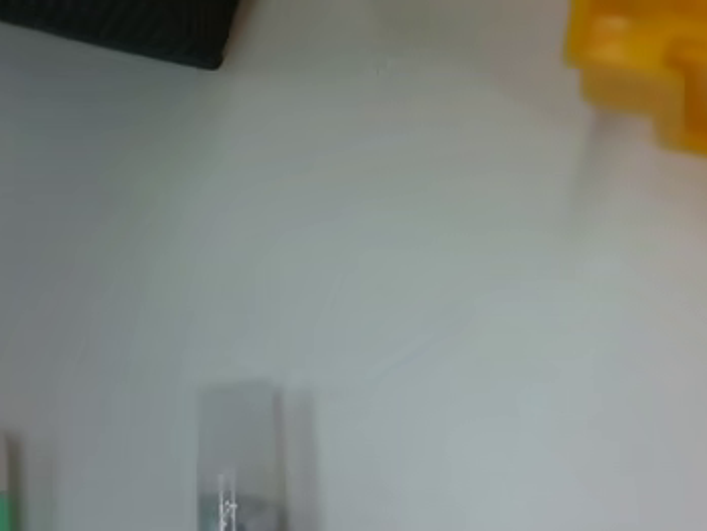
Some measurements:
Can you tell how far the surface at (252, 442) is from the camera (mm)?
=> 228 mm
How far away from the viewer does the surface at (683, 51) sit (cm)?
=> 16.4 cm
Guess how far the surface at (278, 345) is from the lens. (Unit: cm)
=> 23.1 cm
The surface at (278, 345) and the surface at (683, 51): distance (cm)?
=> 9.9 cm
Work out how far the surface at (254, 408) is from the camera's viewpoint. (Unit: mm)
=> 229 mm
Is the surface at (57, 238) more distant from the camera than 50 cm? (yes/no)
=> No
